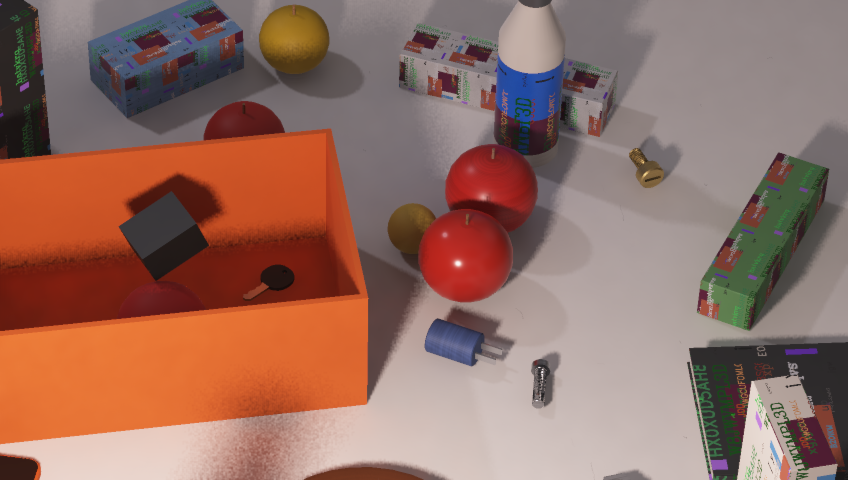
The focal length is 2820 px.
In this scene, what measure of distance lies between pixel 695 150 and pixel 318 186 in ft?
1.17

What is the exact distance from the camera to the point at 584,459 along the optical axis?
222.3 centimetres

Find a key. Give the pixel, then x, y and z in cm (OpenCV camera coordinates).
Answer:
(272, 281), at (-12.6, 3.5, 235.1)

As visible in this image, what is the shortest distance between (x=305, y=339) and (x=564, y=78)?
0.43 meters

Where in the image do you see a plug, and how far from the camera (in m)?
(458, 343), 2.279 m

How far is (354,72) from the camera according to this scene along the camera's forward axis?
2.56 m

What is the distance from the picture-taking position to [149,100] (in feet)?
8.23

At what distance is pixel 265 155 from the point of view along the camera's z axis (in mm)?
2321

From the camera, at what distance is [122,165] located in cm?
230.3

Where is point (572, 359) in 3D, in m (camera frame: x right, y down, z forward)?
(0.121, 0.097, 2.302)

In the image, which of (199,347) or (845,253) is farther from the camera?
(845,253)

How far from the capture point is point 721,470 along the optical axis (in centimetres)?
219.4

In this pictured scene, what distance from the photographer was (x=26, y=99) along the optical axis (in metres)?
2.39

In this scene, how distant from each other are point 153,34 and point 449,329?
0.43m

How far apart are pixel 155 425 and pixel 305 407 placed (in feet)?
0.39

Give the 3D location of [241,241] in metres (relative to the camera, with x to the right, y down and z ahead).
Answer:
(-0.154, 0.001, 2.384)

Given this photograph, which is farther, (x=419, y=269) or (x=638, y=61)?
(x=638, y=61)

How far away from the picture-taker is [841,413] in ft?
7.35

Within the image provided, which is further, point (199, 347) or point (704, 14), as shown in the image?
point (704, 14)
